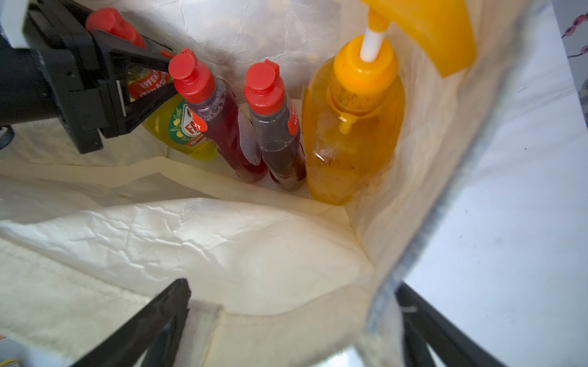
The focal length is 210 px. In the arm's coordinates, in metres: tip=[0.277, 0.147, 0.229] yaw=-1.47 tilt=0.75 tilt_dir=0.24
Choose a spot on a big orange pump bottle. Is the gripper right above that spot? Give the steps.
Big orange pump bottle: pixel (353, 127)
Spot straight below the gripper: (307, 256)
Offset right in the image ≈ 0.039 m
Offset up in the image ≈ 0.091 m
Image right, in the arm's axes = (cos(yaw), sin(yaw)) = (cos(-1.47), sin(-1.47)) = (0.101, -0.995)
Image up, in the arm's axes = (-sin(yaw), cos(yaw)) = (0.995, 0.101)
Move = offset right · image right + offset up · image up = 0.039 · (0.101, -0.995) + 0.091 · (0.995, 0.101) = (0.094, -0.030) m
New position = tip + move = (0.277, 0.147) + (0.094, -0.030) = (0.371, 0.117) m
Length of the move = √(0.094² + (-0.030)²) = 0.099 m
Lined up (within 0.02 m)? 0.099 ≥ 0.02, so no
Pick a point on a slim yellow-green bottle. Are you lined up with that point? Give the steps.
Slim yellow-green bottle: pixel (181, 130)
Spot straight below the gripper: (307, 256)
Offset right in the image ≈ -0.138 m
Offset up in the image ≈ 0.134 m
Image right, in the arm's axes = (cos(yaw), sin(yaw)) = (cos(-1.47), sin(-1.47)) = (0.101, -0.995)
Image up, in the arm's axes = (-sin(yaw), cos(yaw)) = (0.995, 0.101)
Move = offset right · image right + offset up · image up = -0.138 · (0.101, -0.995) + 0.134 · (0.995, 0.101) = (0.119, 0.151) m
New position = tip + move = (0.277, 0.147) + (0.119, 0.151) = (0.396, 0.298) m
Length of the move = √(0.119² + 0.151²) = 0.192 m
Lined up (within 0.02 m)? 0.192 ≥ 0.02, so no
